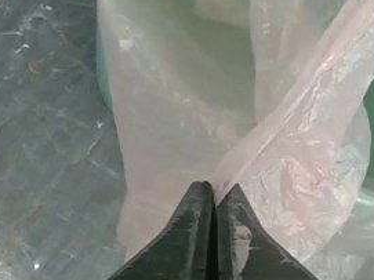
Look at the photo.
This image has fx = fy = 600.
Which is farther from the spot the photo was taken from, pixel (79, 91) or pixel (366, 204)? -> pixel (79, 91)
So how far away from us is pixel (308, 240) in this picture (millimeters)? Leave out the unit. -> 173
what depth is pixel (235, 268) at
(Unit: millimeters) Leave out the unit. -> 90
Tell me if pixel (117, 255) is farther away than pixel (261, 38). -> yes
